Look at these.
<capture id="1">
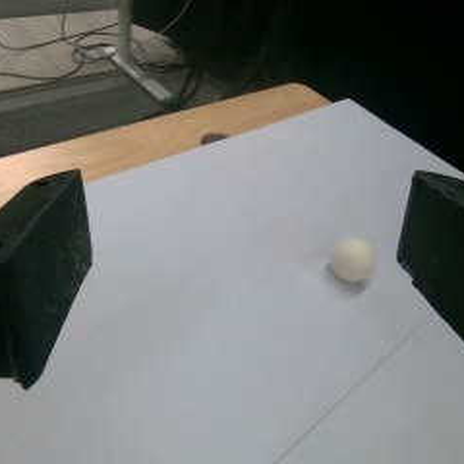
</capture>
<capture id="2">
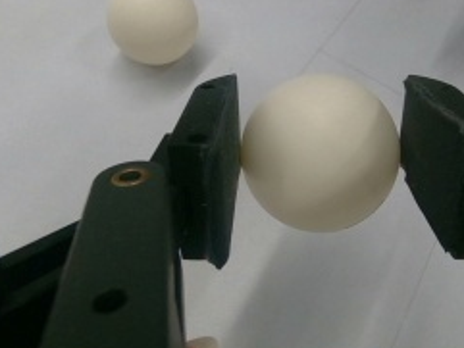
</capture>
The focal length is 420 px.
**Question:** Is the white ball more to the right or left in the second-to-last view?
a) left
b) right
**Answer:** b) right

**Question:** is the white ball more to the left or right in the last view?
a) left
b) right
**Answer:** b) right

